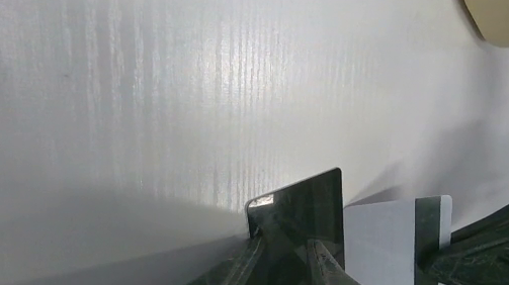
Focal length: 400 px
Q1. How far away along the pointing direction is the dark card at [300, 208] from the gripper fingertips?
A1. 18 mm

Q2. What's the remaining forward stroke to the pale card at [396, 248]?
A2. 25 mm

Q3. sideways offset the dark card at [300, 208] vs gripper
A3. right by 7 mm

